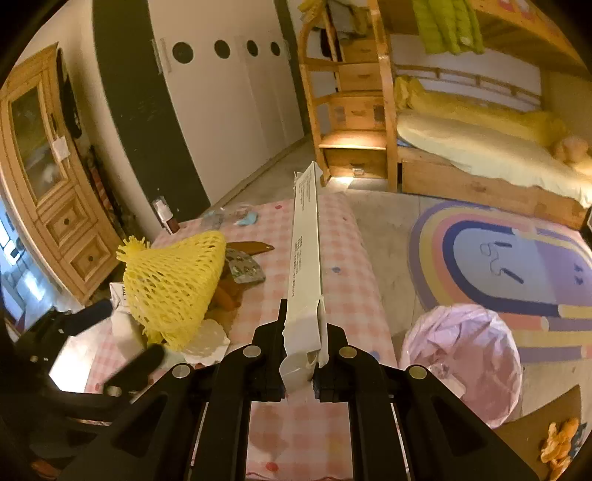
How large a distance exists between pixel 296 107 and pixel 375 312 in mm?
2432

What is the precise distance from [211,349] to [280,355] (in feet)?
0.662

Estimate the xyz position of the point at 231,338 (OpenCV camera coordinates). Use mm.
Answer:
(-82, 105, 257)

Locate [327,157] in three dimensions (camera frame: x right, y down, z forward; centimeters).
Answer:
(18.8, -62.9, 141.9)

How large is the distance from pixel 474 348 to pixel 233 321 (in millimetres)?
490

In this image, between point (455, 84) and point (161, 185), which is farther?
point (455, 84)

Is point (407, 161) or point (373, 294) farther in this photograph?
point (407, 161)

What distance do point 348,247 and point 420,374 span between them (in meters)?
0.297

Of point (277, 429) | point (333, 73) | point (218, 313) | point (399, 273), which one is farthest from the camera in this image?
point (333, 73)

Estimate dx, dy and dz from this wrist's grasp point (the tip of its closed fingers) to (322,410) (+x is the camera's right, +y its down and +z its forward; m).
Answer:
(0.021, 0.112, 0.048)

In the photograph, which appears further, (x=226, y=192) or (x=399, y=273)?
(x=226, y=192)

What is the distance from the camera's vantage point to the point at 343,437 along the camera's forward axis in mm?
152

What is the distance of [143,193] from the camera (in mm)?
957

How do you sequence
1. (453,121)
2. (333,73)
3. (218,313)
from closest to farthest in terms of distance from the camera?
(218,313) < (453,121) < (333,73)

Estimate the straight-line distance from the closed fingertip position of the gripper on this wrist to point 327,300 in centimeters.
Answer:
15.2

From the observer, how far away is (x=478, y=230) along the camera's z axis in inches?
33.90

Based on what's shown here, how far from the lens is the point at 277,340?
0.087m

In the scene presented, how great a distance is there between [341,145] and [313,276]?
1313 mm

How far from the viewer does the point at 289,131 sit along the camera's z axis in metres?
2.073

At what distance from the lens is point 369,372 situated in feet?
0.225

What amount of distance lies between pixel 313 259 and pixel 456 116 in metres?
2.135

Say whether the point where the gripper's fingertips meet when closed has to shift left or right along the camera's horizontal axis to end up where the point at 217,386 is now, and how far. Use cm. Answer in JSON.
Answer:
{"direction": "left", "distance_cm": 2.7}

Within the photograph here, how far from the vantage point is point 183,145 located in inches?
43.18

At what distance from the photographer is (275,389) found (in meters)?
0.067

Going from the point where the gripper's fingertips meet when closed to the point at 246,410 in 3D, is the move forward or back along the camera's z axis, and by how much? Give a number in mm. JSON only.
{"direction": "back", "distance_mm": 74}

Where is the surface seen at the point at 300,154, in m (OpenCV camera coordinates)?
(0.013, -0.921, 2.033)

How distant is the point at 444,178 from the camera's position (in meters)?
1.014
